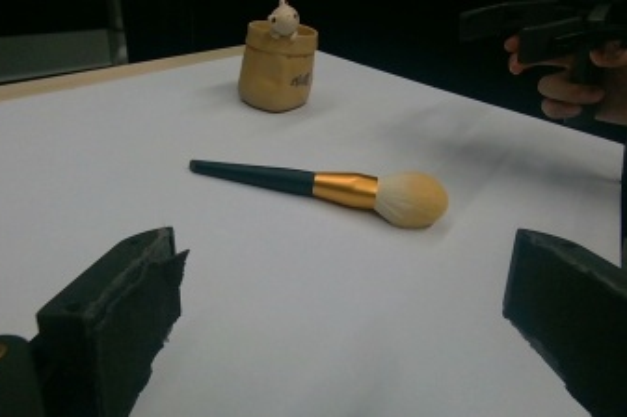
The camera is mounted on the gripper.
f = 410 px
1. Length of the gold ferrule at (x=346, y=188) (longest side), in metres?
Somewhere around 0.046m.
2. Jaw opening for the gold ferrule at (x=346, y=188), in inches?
0.9in wide.
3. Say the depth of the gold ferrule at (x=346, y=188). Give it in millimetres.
Approximately 295mm.
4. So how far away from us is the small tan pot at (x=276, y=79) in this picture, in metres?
Roughly 0.409m from the viewpoint.
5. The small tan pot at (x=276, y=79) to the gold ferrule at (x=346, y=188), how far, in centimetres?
Around 17.7cm, point to point.
